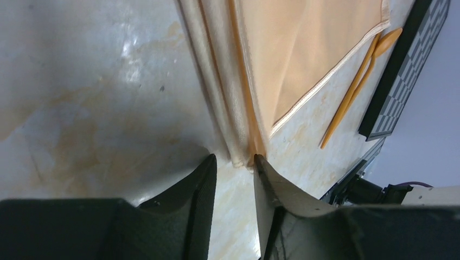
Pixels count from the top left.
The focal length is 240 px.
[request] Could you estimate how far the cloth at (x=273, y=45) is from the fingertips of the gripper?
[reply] 76 mm
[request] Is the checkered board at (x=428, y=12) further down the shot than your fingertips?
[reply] no
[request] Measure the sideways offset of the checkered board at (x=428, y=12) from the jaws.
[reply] 313 mm right
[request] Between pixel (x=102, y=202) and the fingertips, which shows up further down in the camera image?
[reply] pixel (x=102, y=202)
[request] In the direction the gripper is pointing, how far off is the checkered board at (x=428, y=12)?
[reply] 305 mm
